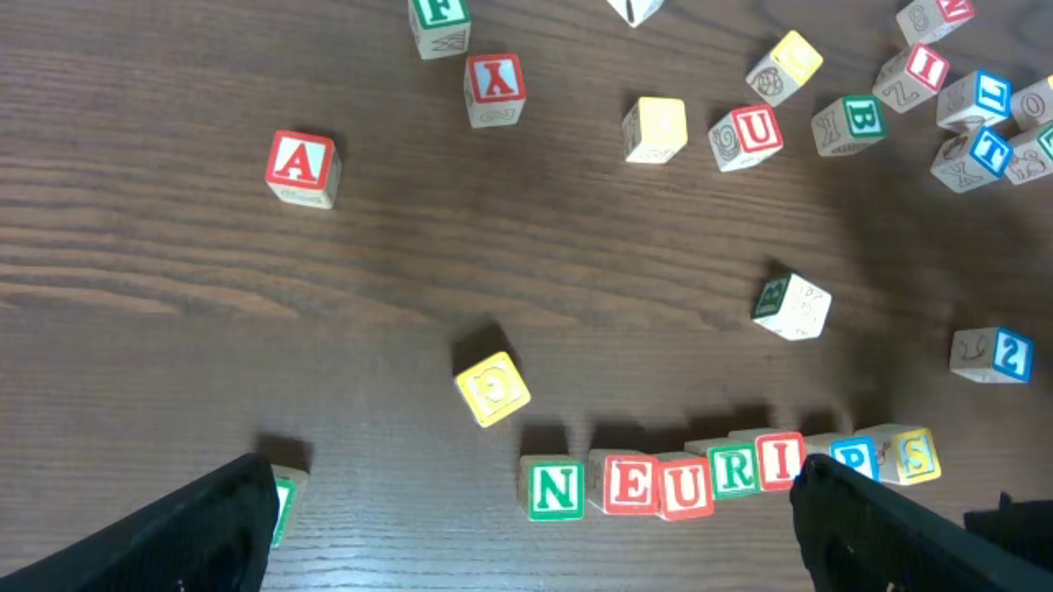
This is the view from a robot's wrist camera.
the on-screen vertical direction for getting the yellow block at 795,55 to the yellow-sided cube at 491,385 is down
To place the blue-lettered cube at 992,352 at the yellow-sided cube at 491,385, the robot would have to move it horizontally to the left in the image.
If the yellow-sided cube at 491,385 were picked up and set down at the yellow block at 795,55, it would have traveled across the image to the right.
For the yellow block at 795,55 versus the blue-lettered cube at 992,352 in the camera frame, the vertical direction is up.
